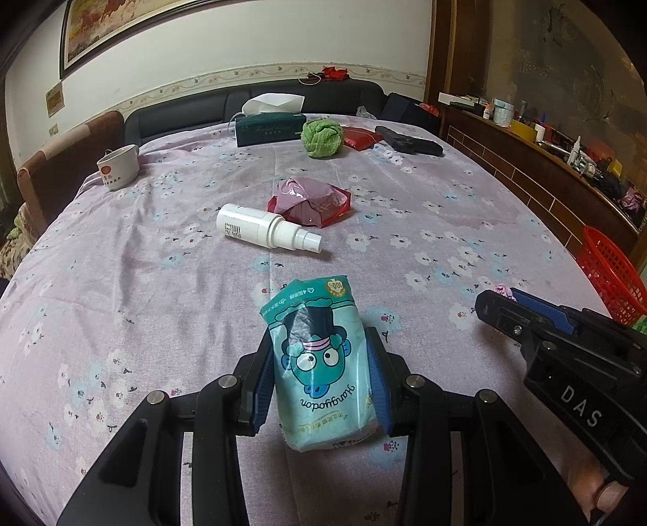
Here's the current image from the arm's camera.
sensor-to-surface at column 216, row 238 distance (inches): 8.7
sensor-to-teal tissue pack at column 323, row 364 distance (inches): 3.8
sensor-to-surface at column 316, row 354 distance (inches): 3.9
